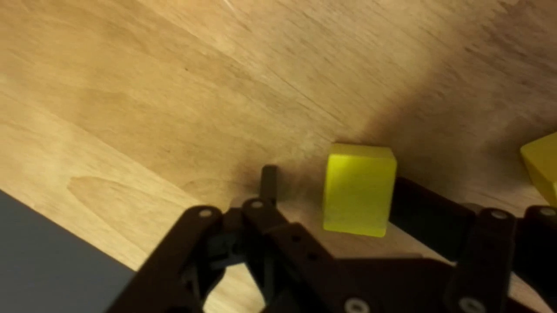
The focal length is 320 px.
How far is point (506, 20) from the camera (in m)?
0.12
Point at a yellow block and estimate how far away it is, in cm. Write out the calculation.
Position in the image: (360, 193)
Edge pixels: (353, 234), (364, 145)
Size in the image = √((364 - 353)² + (234 - 145)²) = 90 px
Physical size ≈ 4.0 cm
Distance = focal length · physical size / size in the image = 320 · 4.0 / 90 = 14.2 cm
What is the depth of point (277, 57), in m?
0.14
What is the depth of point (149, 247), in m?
0.19
